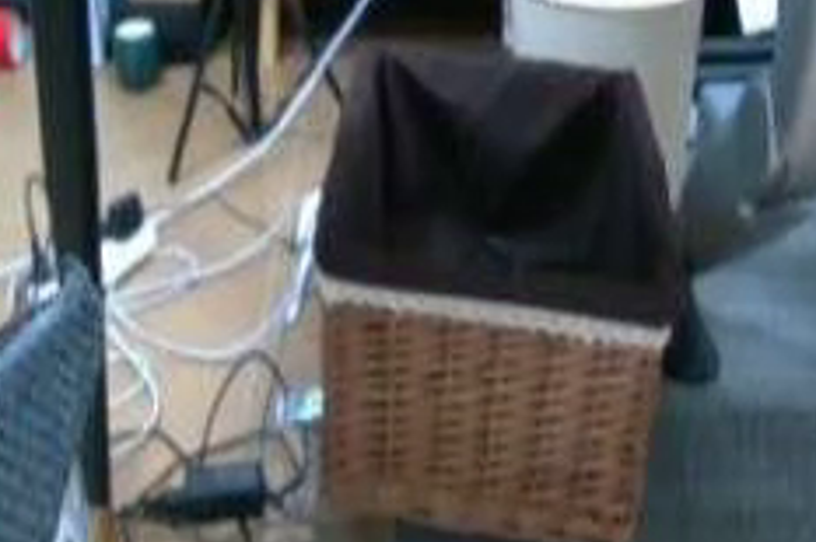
How far does the wicker basket lie from the point of view of this shot?

100.0 cm

Can you estimate how long the wicker basket is?

28.4 cm

